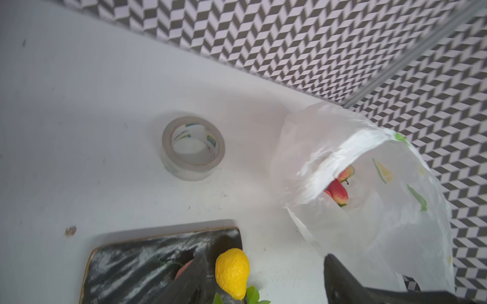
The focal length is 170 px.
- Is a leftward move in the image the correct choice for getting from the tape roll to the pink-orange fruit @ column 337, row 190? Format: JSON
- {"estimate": "no"}
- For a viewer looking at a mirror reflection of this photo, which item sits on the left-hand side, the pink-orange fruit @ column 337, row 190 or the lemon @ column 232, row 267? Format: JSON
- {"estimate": "the pink-orange fruit"}
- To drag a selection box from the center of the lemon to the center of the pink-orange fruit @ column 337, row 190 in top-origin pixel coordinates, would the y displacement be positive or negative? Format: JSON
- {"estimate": "negative"}
